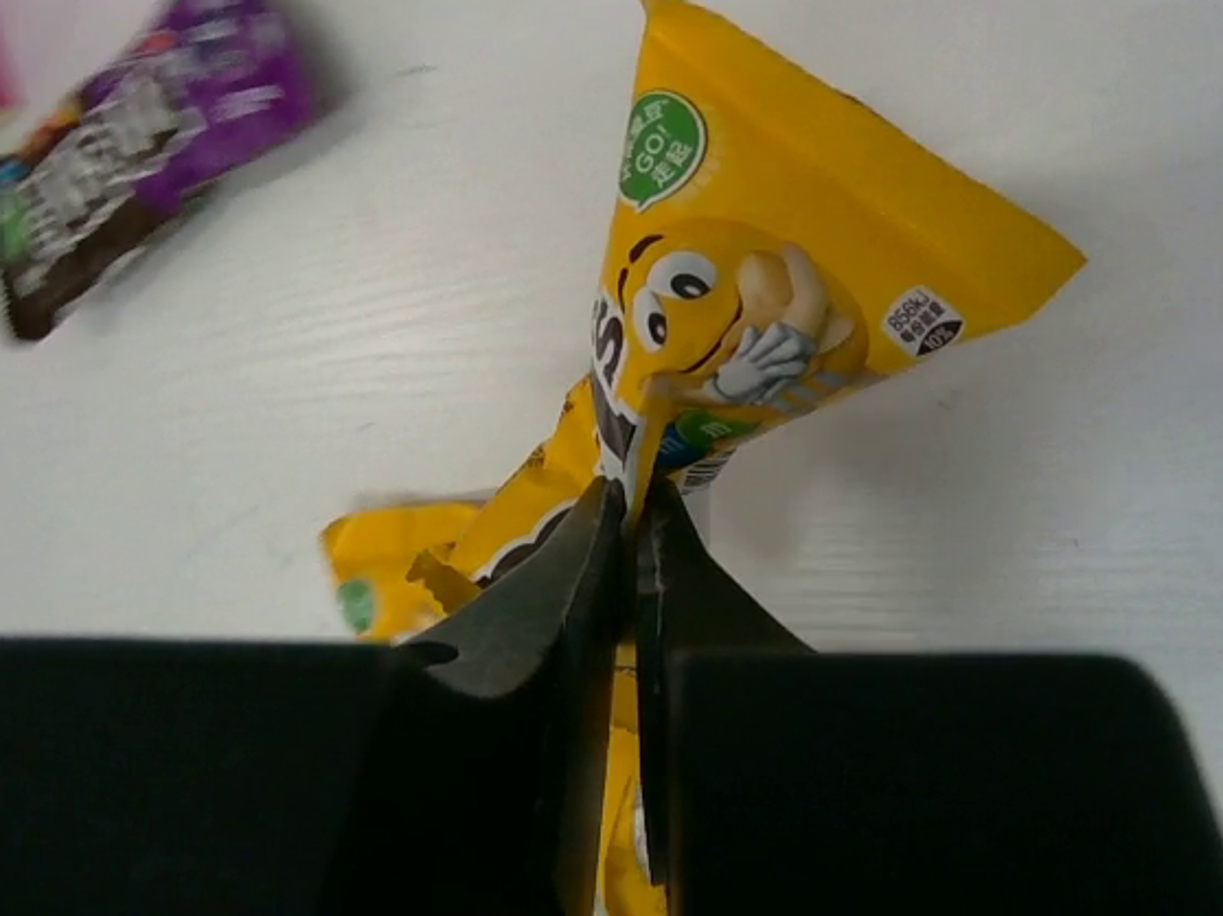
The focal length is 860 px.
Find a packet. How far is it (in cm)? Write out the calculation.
Position in the image: (204, 93)
Edge pixels: (75, 90), (187, 210)
Span in the image = sqrt((187 - 75)^2 + (210 - 90)^2) = 164 px
Actual span ≈ 4.6 cm
Depth = focal length * actual span / span in the image = 860 * 4.6 / 164 = 24.1 cm
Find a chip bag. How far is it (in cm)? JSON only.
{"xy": [798, 253], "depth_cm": 11.1}
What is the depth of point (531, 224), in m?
0.218
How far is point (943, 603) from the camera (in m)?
0.197
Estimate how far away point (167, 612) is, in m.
0.292
